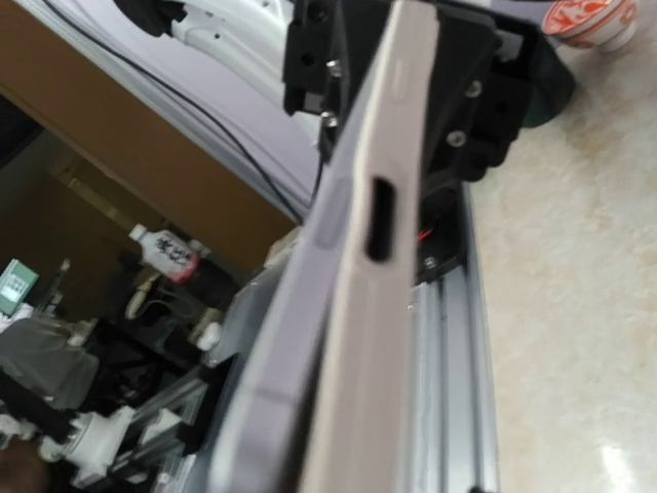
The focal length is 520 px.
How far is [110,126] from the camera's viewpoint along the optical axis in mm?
1504

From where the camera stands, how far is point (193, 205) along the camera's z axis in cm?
164.1

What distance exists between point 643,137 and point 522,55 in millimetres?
269

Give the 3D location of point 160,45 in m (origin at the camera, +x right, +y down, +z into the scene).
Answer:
(-0.232, -0.287, 0.702)

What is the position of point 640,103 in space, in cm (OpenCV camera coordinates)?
(28.0, -12.7, 41.2)

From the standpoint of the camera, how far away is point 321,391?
0.223 ft

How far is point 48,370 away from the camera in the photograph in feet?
7.802

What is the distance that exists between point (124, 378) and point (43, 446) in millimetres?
2430

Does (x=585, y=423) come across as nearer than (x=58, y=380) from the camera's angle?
Yes

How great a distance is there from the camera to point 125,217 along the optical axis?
469.7 centimetres

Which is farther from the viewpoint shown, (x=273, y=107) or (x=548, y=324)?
(x=273, y=107)

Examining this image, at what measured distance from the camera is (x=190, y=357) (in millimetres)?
3398

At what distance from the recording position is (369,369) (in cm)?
6.9

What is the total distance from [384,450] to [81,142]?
5.434 feet

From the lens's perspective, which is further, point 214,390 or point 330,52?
point 214,390

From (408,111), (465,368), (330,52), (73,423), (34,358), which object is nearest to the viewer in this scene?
(408,111)

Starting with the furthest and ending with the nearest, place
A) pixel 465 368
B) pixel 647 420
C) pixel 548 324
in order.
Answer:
pixel 465 368 → pixel 548 324 → pixel 647 420

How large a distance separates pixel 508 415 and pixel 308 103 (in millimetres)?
246

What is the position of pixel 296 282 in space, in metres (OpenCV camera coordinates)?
(-0.004, 0.005, 0.078)

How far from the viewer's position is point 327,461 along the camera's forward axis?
6.2 cm

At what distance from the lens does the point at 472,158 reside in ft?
0.684

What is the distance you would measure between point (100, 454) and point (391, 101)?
993 mm

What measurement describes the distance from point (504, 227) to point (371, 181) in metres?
0.411
